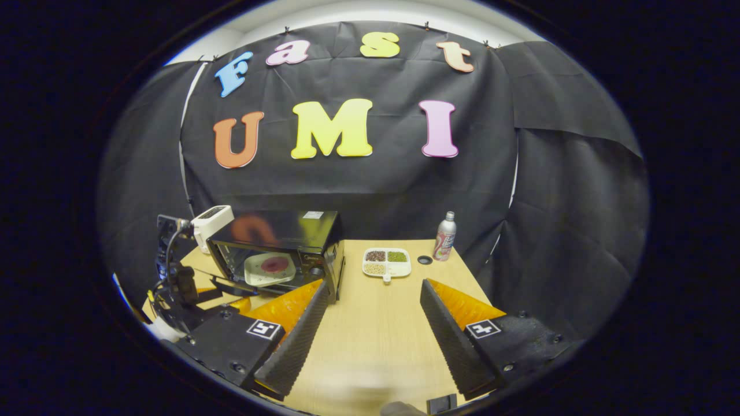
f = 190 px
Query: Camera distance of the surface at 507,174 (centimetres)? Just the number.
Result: 69.9
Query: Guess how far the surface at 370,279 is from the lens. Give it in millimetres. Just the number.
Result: 527
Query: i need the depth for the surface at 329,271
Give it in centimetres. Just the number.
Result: 37.9
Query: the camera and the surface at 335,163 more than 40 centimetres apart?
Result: Yes
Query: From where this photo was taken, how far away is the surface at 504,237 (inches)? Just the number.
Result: 30.6
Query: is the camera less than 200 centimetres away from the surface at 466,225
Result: Yes
